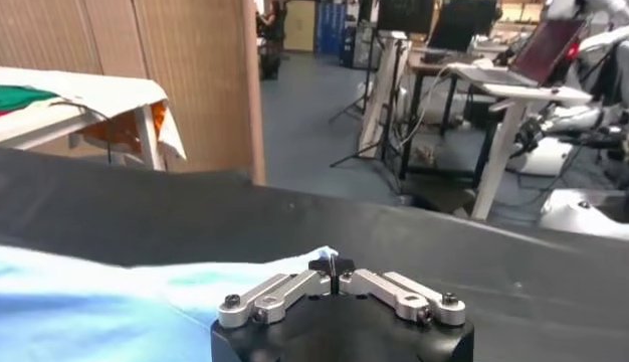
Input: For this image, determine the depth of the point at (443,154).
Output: approx. 267.6 centimeters
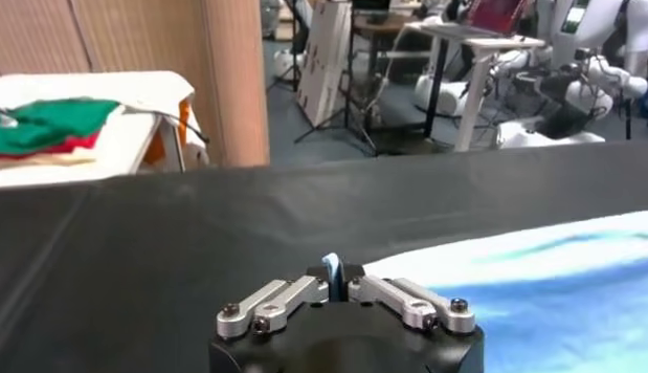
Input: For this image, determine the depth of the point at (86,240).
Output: approx. 36.8 centimeters
